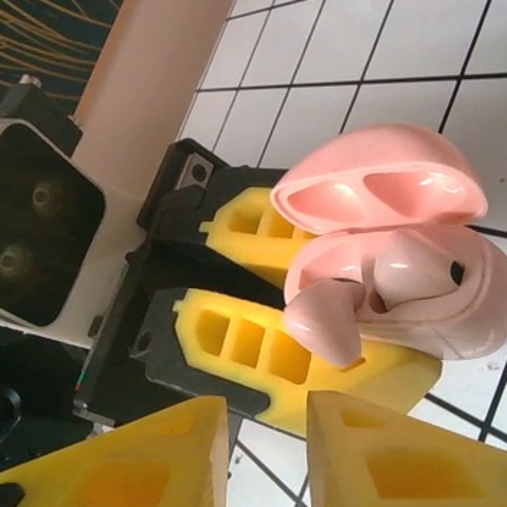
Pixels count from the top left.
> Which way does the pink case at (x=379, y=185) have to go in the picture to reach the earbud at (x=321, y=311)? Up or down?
down
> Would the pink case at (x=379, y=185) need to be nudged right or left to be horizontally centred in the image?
left
